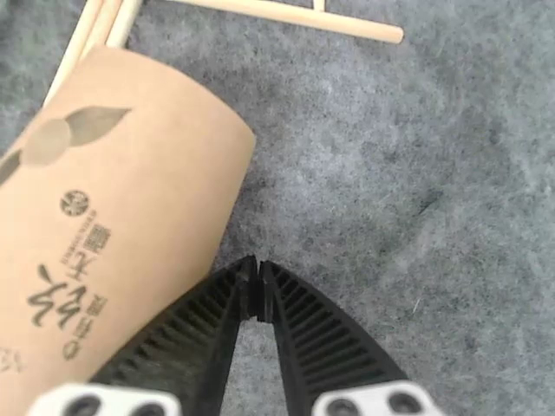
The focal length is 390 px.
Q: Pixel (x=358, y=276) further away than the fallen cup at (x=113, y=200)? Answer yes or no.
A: yes
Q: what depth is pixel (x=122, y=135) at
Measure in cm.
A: 9.2cm
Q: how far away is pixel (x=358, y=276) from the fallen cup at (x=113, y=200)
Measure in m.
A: 0.094m
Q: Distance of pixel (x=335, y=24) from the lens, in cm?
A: 14.4cm
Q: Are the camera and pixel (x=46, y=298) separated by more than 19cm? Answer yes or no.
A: no
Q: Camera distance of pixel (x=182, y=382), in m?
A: 0.077m
